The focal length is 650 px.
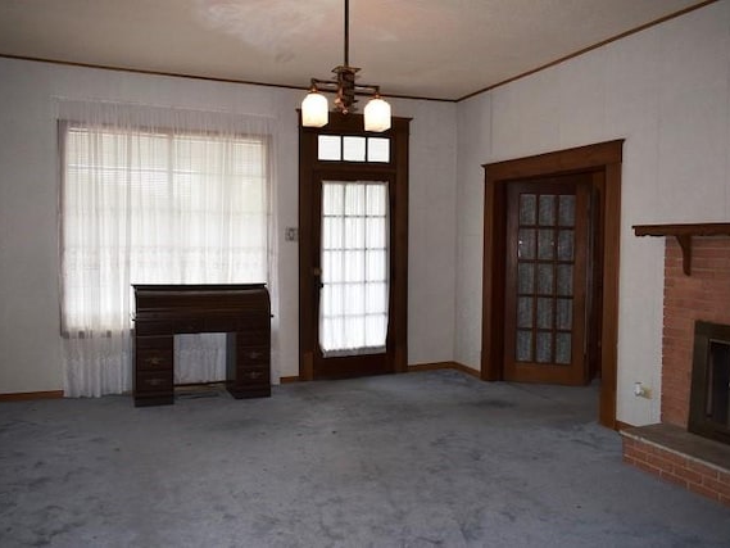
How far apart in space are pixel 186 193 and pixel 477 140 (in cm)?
282

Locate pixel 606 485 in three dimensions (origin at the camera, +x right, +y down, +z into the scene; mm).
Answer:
(1350, 1186, 3667)

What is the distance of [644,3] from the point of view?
3.97m

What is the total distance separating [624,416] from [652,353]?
534mm

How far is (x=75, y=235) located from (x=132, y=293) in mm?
664

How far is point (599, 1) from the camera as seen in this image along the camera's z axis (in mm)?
3930

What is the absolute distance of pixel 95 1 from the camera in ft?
12.9

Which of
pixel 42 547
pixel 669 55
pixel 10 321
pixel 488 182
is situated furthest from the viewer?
pixel 488 182

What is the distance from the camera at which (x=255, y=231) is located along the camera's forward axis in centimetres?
594

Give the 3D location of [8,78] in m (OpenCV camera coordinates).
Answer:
(-2.87, -1.57, 5.19)

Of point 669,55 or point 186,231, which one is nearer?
point 669,55

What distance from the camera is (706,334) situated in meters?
3.94

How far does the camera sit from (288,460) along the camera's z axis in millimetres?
4013

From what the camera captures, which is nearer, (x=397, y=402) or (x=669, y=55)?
(x=669, y=55)

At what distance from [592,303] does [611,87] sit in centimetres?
245

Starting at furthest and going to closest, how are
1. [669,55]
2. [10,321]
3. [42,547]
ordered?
[10,321], [669,55], [42,547]

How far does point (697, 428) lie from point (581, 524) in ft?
4.11

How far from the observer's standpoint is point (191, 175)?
5693mm

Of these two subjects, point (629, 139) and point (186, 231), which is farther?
point (186, 231)

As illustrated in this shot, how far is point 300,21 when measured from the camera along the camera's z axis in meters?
4.27

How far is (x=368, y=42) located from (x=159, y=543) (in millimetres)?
3543

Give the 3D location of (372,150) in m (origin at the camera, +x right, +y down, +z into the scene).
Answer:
(0.07, -1.20, 6.37)

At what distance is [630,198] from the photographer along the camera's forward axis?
4555 millimetres
